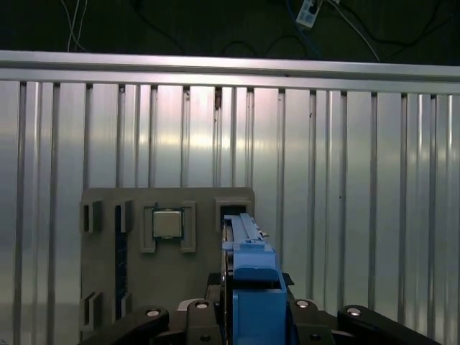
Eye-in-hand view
Which side of the small silver processor chip seen at (167, 223) would I tap, left or right as seen in the image, to move it closer to the disk?
1) left
2) right
Answer:
1
Assuming identical actual sizes, which would cover fewer pixels: the small silver processor chip seen at (167, 223) or the disk?
1) the disk
2) the small silver processor chip
Answer:
2
Between saying the fixture plate seen at (108, 251) is on the photo's right and saying it is on the photo's left, which is accurate, the first or the second?
1) the first
2) the second
Answer:
2
Sweeping the gripper from the image's right edge toward its left edge, which object does it meet first, the disk or the small silver processor chip seen at (167, 223)?
1) the disk
2) the small silver processor chip
Answer:
1
If the camera moved only as far as the small silver processor chip seen at (167, 223) is away, would it still fall short of the disk?
1) yes
2) no
Answer:
2
